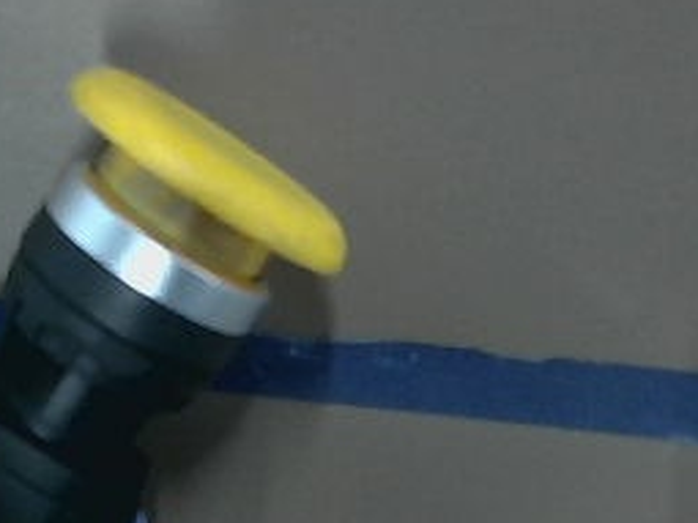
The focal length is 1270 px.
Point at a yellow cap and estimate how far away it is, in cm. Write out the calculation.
Position in the image: (160, 135)
Endpoints: (76, 78), (343, 255)
Span in the image = sqrt((343 - 76)^2 + (255 - 78)^2) = 320 px
Actual span: about 3.7 cm
Depth = focal length * actual span / span in the image = 1270 * 3.7 / 320 = 14.7 cm
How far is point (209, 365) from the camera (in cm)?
15.3
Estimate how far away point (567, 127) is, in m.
0.174
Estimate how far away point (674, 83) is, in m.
0.174
